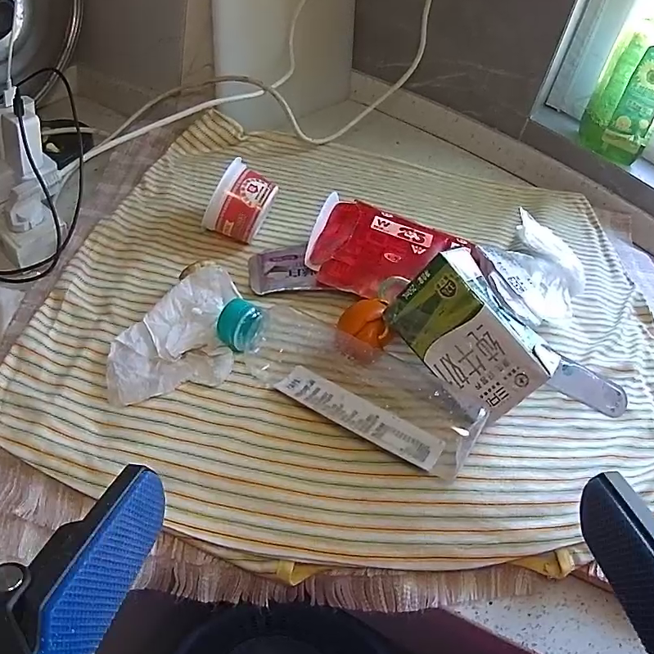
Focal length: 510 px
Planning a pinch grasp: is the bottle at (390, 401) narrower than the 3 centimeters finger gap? nope
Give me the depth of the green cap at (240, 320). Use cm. I'd estimate 33.0 centimeters.
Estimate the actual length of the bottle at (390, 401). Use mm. It comes to about 189 millimeters.
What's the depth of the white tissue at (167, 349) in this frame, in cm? It's roughly 32.4 centimeters from the lens.
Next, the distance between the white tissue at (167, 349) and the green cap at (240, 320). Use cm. roughly 5.5 centimeters
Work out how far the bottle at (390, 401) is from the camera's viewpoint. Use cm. About 33.5 centimeters from the camera.
